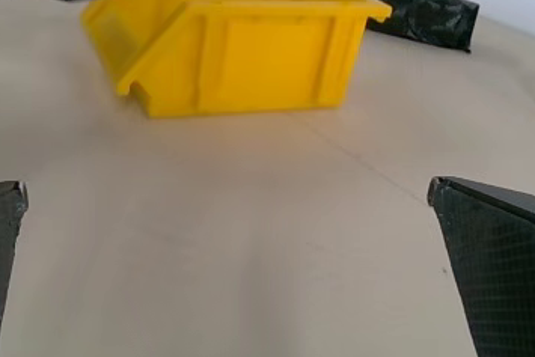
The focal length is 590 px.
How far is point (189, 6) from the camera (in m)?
0.351
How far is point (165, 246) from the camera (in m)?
0.301
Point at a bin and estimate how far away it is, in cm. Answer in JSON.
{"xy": [207, 35], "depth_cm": 36.8}
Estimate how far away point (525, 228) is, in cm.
7.5
